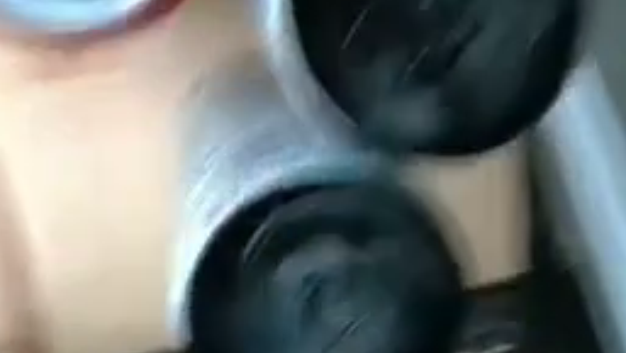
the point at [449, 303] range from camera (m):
0.15
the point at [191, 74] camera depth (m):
0.29
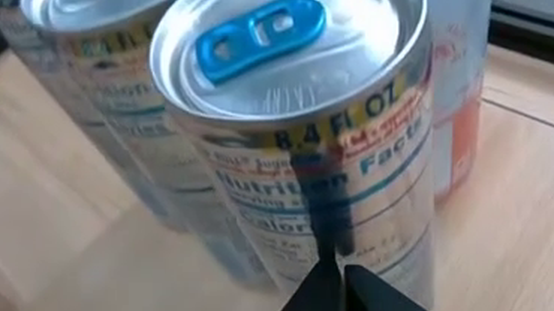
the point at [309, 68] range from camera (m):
0.09
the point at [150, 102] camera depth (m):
0.12
